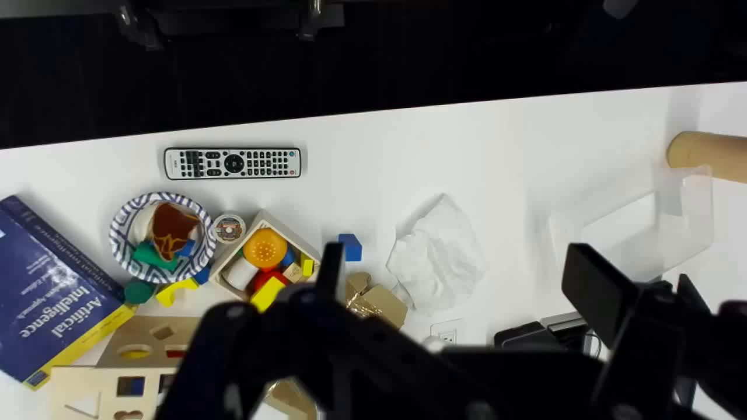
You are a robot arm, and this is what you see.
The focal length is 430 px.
Exceeds 0.1 meters in width: the crumpled white tissue? True or false? If it isn't there, say 'NOT_FOUND'.
=> True.
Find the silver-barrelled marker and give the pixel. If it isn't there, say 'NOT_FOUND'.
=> NOT_FOUND
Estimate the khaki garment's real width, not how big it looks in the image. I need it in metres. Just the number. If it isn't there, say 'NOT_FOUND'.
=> NOT_FOUND
